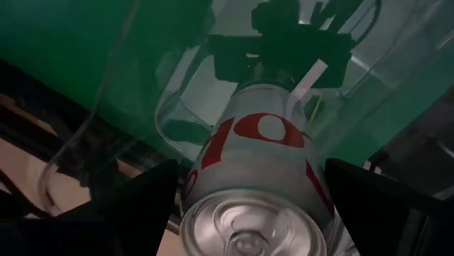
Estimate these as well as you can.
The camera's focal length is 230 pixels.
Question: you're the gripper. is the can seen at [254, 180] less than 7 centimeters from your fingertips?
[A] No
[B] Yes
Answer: B

